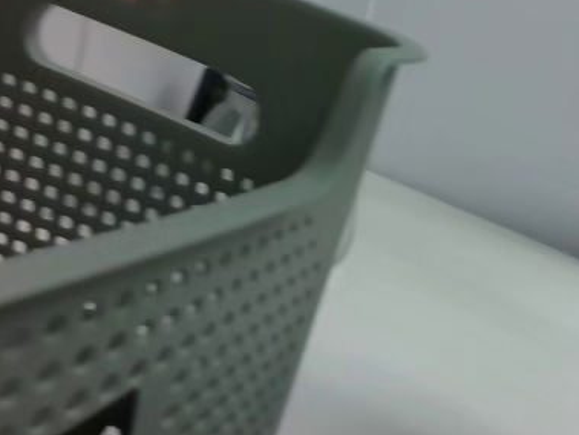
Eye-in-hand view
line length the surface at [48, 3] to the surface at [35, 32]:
18 millimetres
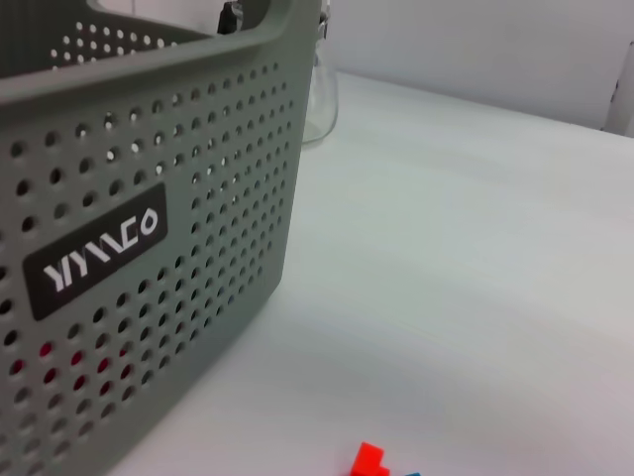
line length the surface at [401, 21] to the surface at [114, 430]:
717 millimetres
